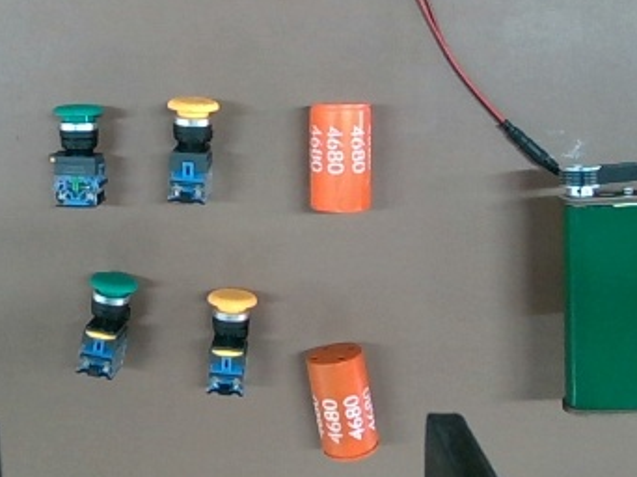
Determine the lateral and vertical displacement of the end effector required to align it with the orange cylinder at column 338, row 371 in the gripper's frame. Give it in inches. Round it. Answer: 3 inches to the right / 5 inches down
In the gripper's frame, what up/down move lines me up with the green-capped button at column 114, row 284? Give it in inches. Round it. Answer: 3 inches down
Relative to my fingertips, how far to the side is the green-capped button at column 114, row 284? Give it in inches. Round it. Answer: 4 inches to the left
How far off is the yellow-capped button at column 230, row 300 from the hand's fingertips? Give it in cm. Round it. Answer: 40 centimeters
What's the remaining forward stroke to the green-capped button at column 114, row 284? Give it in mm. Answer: 398 millimeters
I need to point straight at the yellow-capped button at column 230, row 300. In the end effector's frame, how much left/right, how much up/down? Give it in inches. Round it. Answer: 1 inch to the left, 3 inches down
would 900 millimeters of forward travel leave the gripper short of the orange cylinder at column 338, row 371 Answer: no
